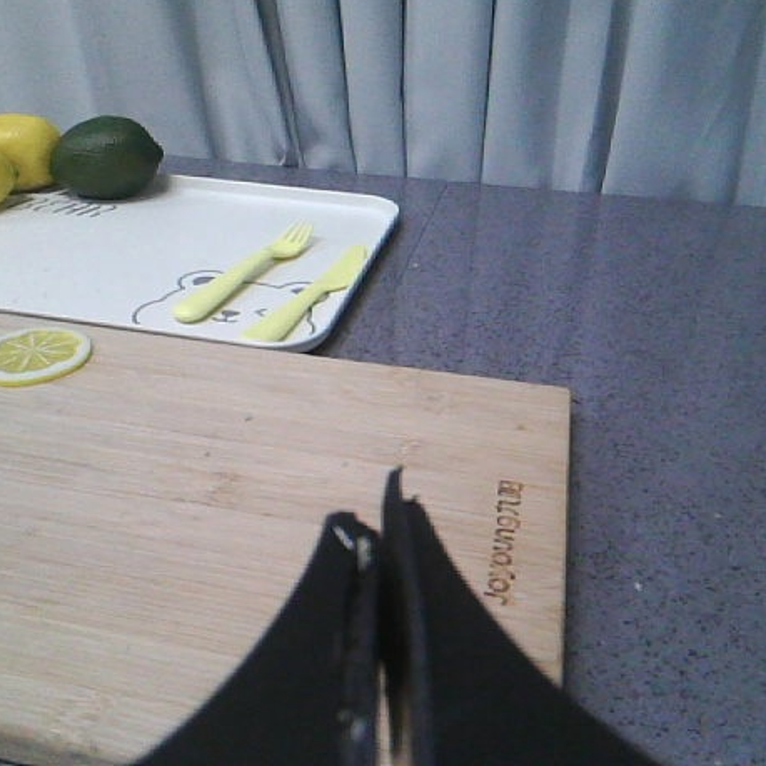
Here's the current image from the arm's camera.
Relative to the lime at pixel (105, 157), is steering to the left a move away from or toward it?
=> toward
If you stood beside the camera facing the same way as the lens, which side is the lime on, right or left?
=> left
